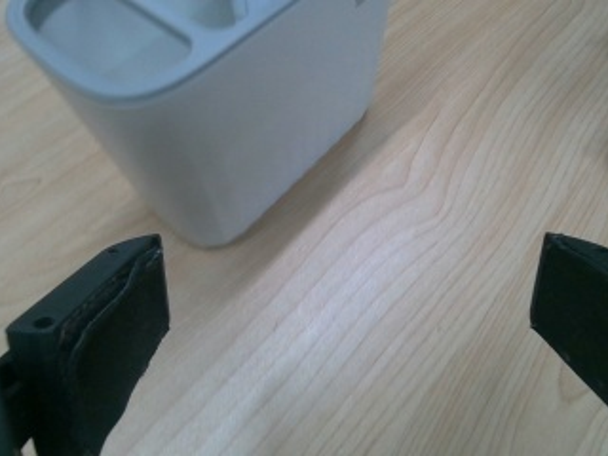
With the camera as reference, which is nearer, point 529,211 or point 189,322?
point 189,322

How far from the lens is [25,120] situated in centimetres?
26.0

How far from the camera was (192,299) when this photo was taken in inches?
8.03

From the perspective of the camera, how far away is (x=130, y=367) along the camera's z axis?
0.254 ft

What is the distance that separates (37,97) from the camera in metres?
0.27

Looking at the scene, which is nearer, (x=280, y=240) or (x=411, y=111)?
(x=280, y=240)

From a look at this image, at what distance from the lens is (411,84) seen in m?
0.27

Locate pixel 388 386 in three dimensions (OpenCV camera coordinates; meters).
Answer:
(0.038, 0.071, 0.184)

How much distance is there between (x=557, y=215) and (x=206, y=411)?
0.671 ft

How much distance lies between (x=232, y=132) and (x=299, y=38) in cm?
4.1

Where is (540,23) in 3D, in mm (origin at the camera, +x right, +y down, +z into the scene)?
(170, -147, 294)

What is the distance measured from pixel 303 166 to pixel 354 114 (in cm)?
4.4

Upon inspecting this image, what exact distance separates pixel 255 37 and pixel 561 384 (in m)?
0.19

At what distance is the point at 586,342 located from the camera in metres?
0.08

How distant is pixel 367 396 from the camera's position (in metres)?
0.18

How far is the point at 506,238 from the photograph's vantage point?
0.22 meters

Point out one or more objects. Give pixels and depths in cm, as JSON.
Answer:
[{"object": "holder", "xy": [215, 105], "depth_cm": 13.5}]

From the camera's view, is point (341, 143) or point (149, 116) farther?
point (341, 143)
